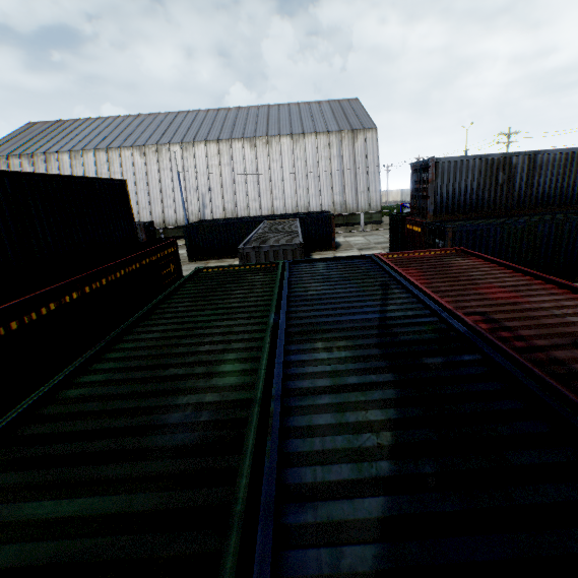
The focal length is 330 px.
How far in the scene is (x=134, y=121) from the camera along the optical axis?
45915mm

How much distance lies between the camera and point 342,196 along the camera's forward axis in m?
38.4

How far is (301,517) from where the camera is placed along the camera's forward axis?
2.10 meters

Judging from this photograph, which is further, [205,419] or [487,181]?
[487,181]

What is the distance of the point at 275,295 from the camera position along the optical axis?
20.9 feet

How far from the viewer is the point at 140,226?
34.2 m

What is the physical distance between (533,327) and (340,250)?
2278 centimetres

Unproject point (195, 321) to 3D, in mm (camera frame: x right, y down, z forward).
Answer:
(-1616, 564, 5715)

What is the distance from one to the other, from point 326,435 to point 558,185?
19287 mm

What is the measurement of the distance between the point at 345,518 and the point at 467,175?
56.8 ft

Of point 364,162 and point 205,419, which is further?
point 364,162

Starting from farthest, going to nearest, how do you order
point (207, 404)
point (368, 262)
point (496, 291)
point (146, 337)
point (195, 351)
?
point (368, 262), point (496, 291), point (146, 337), point (195, 351), point (207, 404)

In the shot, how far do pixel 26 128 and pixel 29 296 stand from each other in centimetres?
5420

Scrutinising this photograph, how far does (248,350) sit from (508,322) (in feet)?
12.2

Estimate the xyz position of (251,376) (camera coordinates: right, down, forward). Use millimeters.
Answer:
(-433, 1016, 3803)

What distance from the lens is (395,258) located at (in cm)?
911

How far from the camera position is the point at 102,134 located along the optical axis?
42677mm

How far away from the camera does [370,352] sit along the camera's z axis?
4.07m

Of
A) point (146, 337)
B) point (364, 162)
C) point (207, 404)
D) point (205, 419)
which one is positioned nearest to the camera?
point (205, 419)

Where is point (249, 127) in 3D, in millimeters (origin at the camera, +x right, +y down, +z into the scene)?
(-4919, -20218, 40884)

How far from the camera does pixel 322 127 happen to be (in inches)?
1541

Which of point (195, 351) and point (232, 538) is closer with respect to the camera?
point (232, 538)

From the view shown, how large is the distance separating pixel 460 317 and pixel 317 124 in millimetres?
41092
